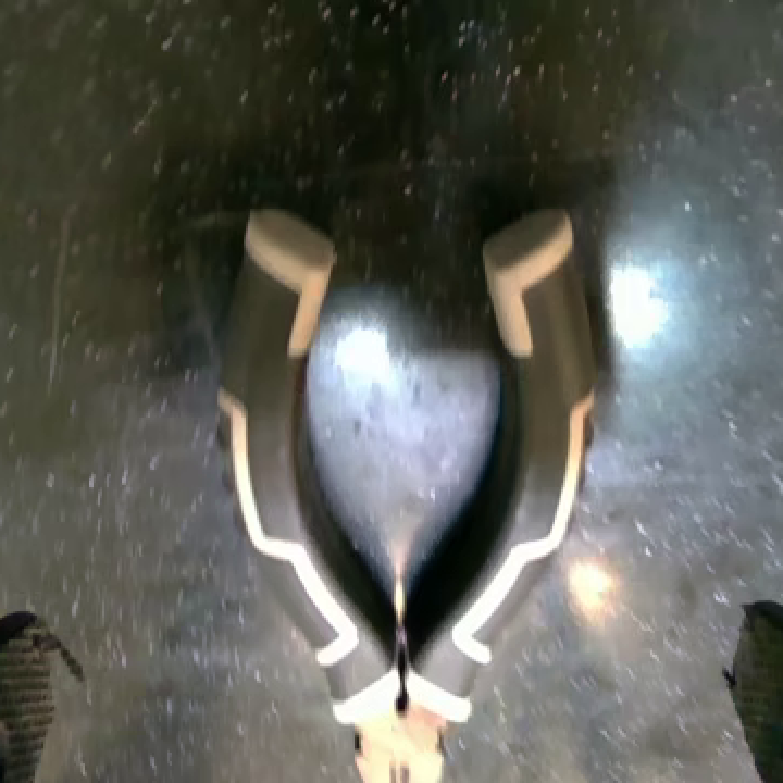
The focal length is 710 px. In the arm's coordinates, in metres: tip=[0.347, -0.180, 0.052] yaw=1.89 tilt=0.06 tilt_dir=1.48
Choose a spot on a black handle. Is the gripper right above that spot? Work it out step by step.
Black handle: pixel (531, 272)
Spot straight below the gripper: (370, 467)
Offset right in the image ≈ 0.024 m
Offset up in the image ≈ 0.043 m
Image right, in the arm's axes = (cos(yaw), sin(yaw)) = (cos(1.89), sin(1.89)) = (-0.314, 0.949)
Image up, in the arm's axes = (-sin(yaw), cos(yaw)) = (-0.949, -0.314)
Move = offset right × image right + offset up × image up = 0.024 × (-0.314, 0.949) + 0.043 × (-0.949, -0.314) = (-0.048, 0.009) m
New position = tip + move = (0.347, -0.180) + (-0.048, 0.009) = (0.299, -0.171) m
Distance to move = √((-0.048)² + 0.009²) = 0.049 m
Lined up (within 0.02 m)? 0.049 ≥ 0.02, so no
